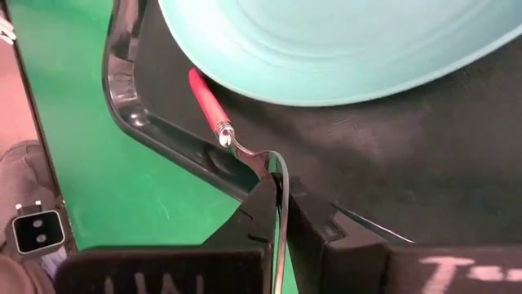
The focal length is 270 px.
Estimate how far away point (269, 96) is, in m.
0.15
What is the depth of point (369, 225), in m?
0.16
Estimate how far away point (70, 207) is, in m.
0.33
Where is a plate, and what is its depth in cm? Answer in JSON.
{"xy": [296, 52], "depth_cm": 17.2}
